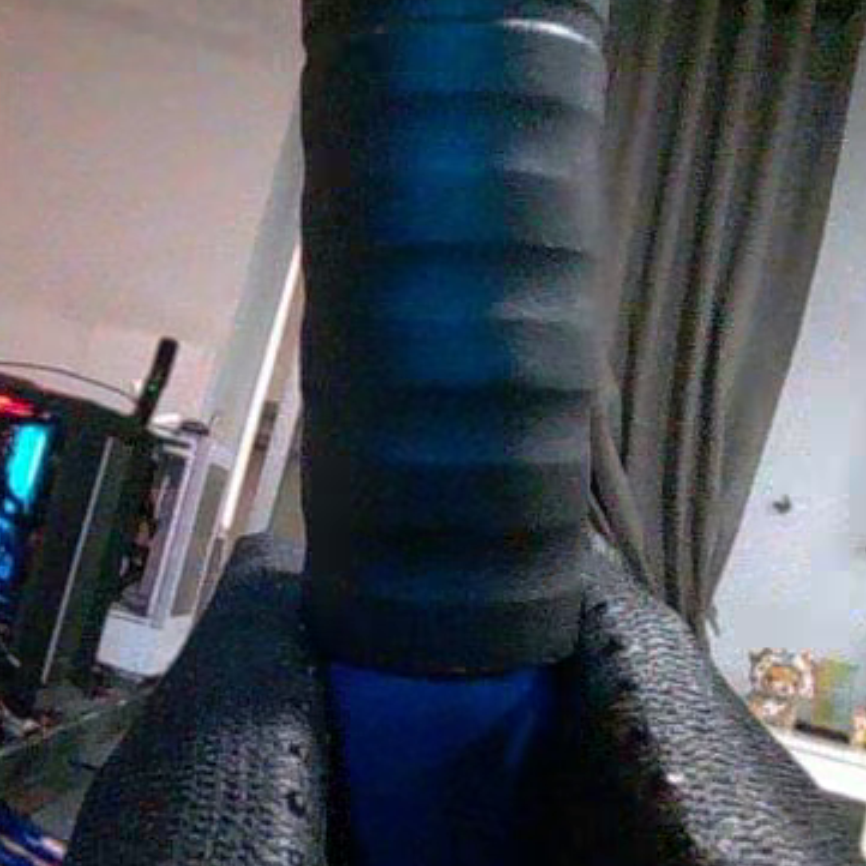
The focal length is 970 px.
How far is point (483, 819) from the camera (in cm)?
7.2
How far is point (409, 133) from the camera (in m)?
0.065
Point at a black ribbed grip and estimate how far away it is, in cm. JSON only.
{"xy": [454, 85], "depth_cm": 6.4}
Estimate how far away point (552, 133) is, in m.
0.066
